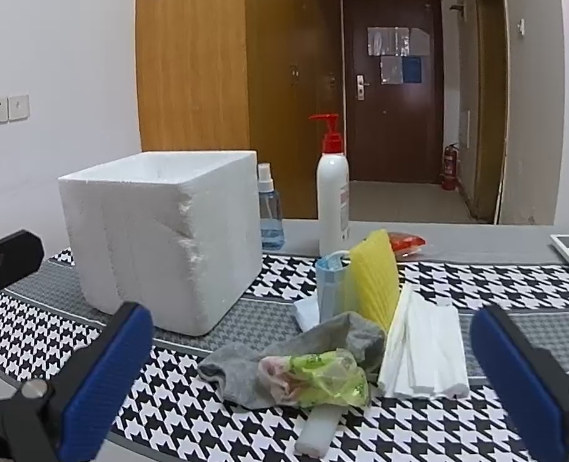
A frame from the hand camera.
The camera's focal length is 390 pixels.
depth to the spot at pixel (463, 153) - 3.262m.
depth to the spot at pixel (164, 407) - 0.283m.
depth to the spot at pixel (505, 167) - 1.918m.
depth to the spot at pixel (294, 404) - 0.273m.
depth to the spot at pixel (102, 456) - 0.226m.
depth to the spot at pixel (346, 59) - 3.648m.
